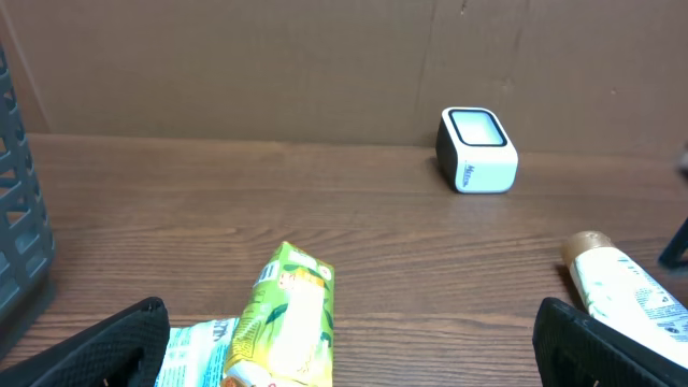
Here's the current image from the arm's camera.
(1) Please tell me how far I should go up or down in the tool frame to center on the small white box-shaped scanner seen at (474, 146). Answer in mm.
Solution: 81 mm down
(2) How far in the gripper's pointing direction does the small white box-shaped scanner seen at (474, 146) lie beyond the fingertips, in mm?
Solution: approximately 393 mm
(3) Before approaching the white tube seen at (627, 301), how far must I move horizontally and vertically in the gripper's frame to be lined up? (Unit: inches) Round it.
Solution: 9 in to the right, then 5 in down
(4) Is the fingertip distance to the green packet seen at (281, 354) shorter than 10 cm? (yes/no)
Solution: no
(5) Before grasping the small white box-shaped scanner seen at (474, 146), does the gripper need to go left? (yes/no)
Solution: no
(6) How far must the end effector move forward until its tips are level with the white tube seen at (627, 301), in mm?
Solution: approximately 147 mm
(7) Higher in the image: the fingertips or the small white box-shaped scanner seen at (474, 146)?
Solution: the small white box-shaped scanner seen at (474, 146)
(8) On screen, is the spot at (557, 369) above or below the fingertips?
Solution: below
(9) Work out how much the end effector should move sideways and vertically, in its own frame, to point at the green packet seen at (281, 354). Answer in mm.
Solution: 40 mm to the left, then 117 mm down
